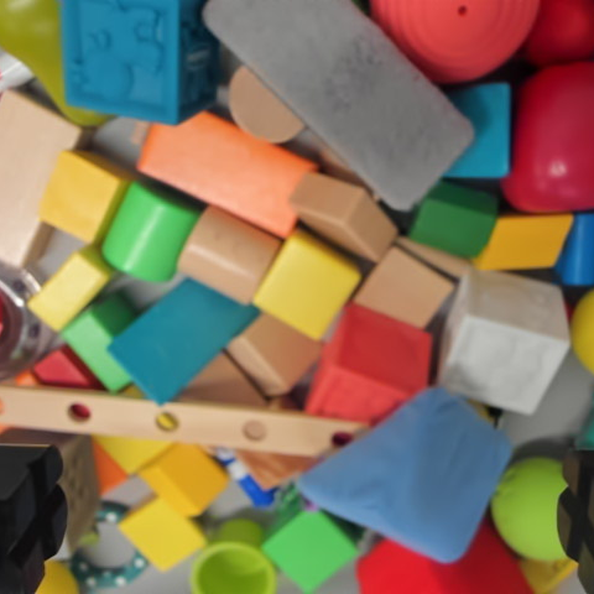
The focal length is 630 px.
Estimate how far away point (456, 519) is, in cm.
32.2
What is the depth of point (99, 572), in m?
0.43
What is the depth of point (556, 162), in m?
0.31
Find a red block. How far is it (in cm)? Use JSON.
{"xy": [376, 355], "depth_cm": 34.9}
